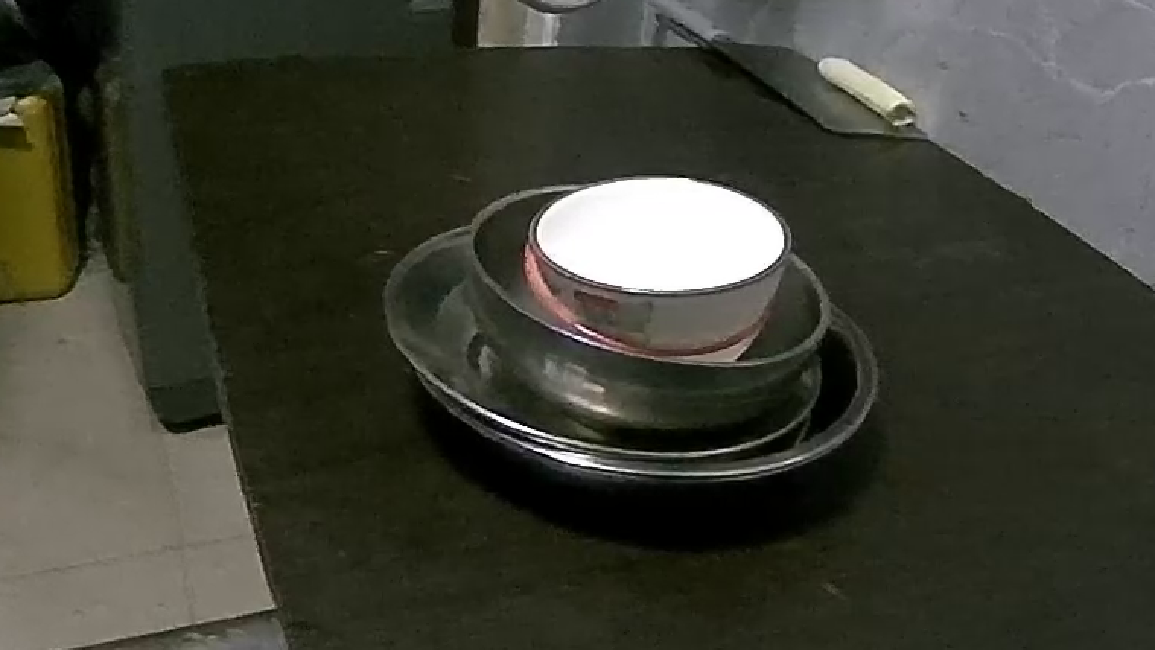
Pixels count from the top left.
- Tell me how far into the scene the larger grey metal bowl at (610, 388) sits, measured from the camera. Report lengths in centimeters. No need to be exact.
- Roughly 35 centimeters.
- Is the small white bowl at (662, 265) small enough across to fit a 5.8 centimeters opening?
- No.
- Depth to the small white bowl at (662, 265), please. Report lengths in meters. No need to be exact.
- Roughly 0.36 meters.
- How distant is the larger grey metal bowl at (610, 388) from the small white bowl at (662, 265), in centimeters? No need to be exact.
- Roughly 4 centimeters.
